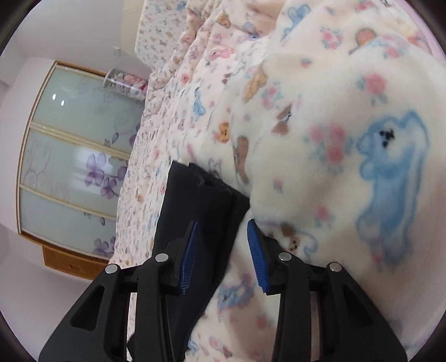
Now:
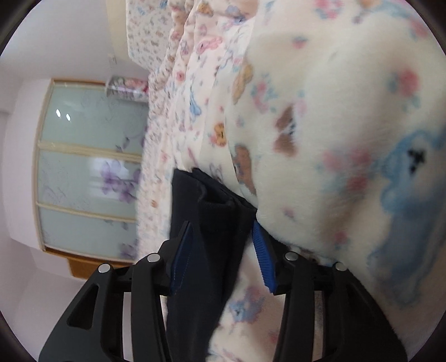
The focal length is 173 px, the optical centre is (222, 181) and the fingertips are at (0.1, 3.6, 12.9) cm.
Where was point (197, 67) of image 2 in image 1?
[205, 72]
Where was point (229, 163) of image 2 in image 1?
[229, 157]
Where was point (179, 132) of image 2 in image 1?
[177, 130]
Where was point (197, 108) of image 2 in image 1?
[202, 109]
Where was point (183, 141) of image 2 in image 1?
[182, 138]
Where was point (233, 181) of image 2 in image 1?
[230, 174]
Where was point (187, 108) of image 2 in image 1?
[190, 108]
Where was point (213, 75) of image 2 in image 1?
[221, 81]
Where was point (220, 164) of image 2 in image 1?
[220, 159]
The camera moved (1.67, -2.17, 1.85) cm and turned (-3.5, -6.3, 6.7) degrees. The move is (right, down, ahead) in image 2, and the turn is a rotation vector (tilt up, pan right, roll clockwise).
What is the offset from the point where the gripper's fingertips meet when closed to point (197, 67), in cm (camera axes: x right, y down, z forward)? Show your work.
In image 1: (205, 72)
Lens distortion: large, but it has little effect on this depth
Corrected for the turn = (205, 72) rotated by (3.5, 6.3, -6.7) degrees = (210, 59)
Parallax in x = 210 - 197 = 13 px
Pixels from centre = 210 - 222 = -12 px
Depth = (focal length * move right - pixels from centre * move ahead) / parallax = (173 * 1.67 - (-12) * 1.85) / 13 = (288.91 - (-22.2)) / 13 = 311.11 / 13 = 23.9 cm
Right of the camera ≈ -4.2 cm
Down from the camera ≈ -18.9 cm
Offset = (right, down, depth) - fingertips = (-4.2, -18.9, 23.9) - (0.1, 3.6, 12.9) = (-4.3, -22.5, 11.0) cm
Between the fingers? no
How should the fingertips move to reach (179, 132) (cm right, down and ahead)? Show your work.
In image 1: (177, 130)
Lens distortion: too large to triangulate
Depth ≈ 33.4 cm
Right of the camera ≈ -8.7 cm
Down from the camera ≈ -10.0 cm
Offset = (right, down, depth) - fingertips = (-8.7, -10.0, 33.4) - (0.1, 3.6, 12.9) = (-8.8, -13.6, 20.5) cm
Between the fingers? no
